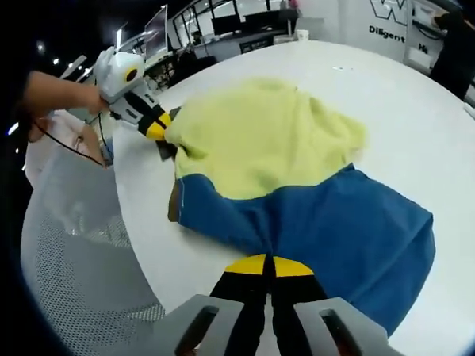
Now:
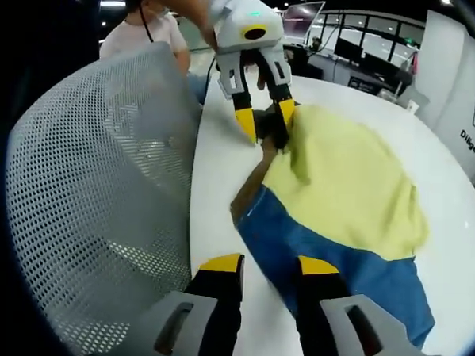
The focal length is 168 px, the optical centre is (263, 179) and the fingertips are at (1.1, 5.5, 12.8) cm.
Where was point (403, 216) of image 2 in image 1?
[314, 133]
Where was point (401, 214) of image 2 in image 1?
[310, 131]
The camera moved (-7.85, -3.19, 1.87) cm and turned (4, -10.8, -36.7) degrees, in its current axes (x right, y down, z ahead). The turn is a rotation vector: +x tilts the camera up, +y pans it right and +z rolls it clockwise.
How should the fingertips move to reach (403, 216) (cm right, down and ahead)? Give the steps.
In image 1: (314, 133)
Lens distortion: too large to triangulate
Depth ≈ 15.5 cm
Right of the camera ≈ 17.8 cm
Down from the camera ≈ 4.8 cm
Offset = (right, down, depth) - fingertips = (17.8, 4.8, 15.5) - (1.1, 5.5, 12.8) = (16.7, -0.7, 2.7) cm
Would closing now pinch that exact spot? no
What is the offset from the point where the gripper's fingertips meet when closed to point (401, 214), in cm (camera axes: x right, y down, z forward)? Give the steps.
In image 1: (310, 131)
Lens distortion: too large to triangulate
Depth ≈ 15.6 cm
Right of the camera ≈ 17.5 cm
Down from the camera ≈ 4.4 cm
Offset = (right, down, depth) - fingertips = (17.5, 4.4, 15.6) - (1.1, 5.5, 12.8) = (16.4, -1.1, 2.8) cm
Would closing now pinch that exact spot? no
